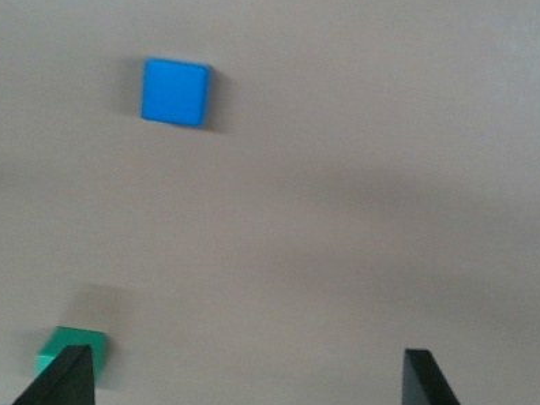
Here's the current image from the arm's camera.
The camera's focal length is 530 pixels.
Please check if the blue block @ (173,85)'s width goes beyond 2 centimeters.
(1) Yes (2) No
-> 1
